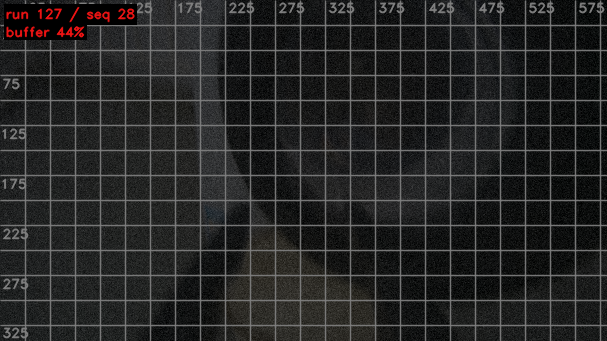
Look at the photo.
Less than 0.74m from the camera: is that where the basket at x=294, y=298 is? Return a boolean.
true
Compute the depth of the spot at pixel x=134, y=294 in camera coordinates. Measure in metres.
0.450
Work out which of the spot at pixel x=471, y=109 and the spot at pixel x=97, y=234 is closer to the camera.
spot at pixel x=471, y=109
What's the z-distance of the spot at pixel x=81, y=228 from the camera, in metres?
0.542
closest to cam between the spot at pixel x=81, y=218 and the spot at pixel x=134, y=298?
spot at pixel x=134, y=298
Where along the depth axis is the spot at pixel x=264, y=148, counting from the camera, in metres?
0.384
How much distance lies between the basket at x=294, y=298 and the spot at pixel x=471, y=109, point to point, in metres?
0.511
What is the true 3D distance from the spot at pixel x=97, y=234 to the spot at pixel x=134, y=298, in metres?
0.214
